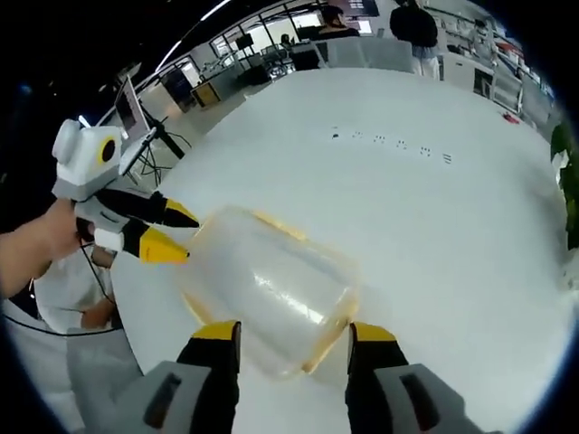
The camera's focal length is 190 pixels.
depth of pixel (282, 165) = 319 millimetres
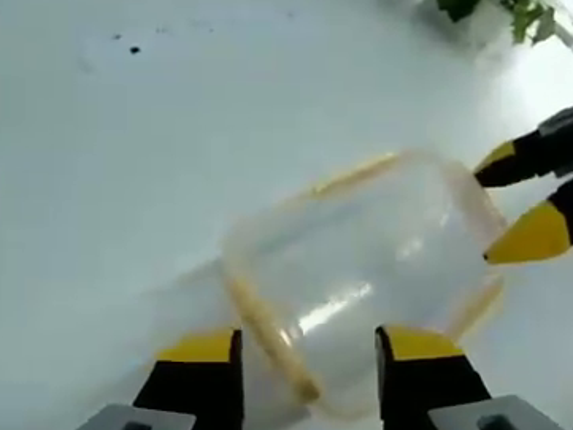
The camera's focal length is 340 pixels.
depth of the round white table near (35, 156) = 211 millimetres
